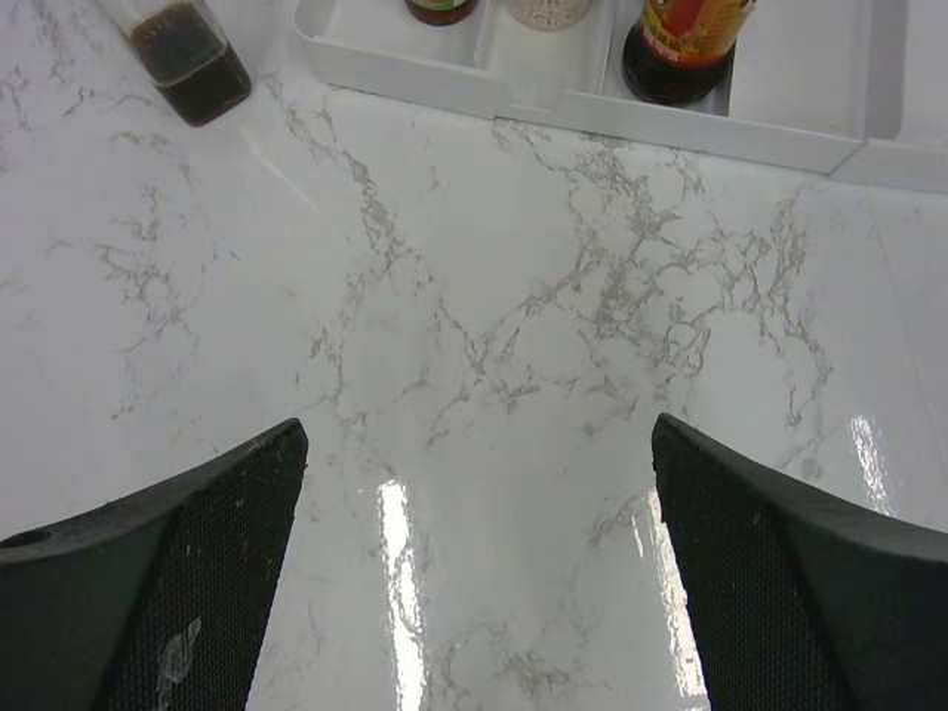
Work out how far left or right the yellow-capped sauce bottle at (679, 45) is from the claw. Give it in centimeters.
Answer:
right: 11.5 cm
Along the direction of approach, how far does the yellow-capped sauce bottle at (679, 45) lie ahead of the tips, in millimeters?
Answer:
about 269 mm
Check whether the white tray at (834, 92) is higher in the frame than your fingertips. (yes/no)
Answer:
yes
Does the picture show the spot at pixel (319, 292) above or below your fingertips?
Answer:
above
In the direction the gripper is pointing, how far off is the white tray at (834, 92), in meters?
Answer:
about 0.305 m
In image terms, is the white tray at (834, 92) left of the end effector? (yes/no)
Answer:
no
